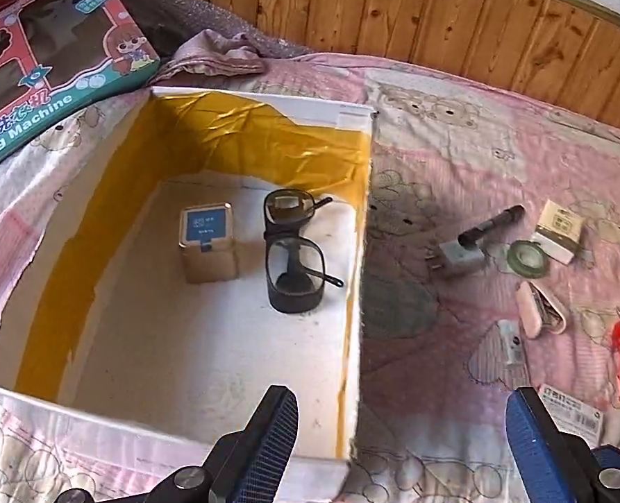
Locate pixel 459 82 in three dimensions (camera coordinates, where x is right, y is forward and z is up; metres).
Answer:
(0.240, 0.655, 0.294)

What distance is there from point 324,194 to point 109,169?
222mm

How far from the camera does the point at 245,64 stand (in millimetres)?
621

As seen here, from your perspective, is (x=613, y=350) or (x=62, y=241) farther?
(x=613, y=350)

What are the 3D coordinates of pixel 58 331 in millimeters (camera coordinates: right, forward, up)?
(-198, 285, -55)

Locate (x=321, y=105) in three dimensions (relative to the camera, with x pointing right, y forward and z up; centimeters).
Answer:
(0.6, 37.5, 13.3)

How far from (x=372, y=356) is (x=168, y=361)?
170mm

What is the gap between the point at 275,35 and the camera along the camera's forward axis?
2.248ft

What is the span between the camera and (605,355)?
0.338 meters

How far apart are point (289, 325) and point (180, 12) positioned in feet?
2.000

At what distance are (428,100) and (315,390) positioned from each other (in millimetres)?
499

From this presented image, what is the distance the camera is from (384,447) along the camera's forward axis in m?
0.290

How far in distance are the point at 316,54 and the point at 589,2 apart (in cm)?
47.0

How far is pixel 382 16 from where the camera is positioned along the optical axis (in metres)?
0.620

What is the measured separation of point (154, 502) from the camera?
70 millimetres

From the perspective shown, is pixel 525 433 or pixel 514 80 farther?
pixel 514 80

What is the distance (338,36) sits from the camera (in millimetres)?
666

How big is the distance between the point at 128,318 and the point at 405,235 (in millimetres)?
283

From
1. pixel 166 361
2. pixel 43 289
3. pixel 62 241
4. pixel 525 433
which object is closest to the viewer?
pixel 525 433

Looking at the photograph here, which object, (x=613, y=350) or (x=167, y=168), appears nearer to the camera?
(x=613, y=350)

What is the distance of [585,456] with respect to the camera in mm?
71

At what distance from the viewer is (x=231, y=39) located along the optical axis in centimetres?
67.6

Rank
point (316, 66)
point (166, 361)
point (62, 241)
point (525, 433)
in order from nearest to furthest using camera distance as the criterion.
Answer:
1. point (525, 433)
2. point (62, 241)
3. point (166, 361)
4. point (316, 66)
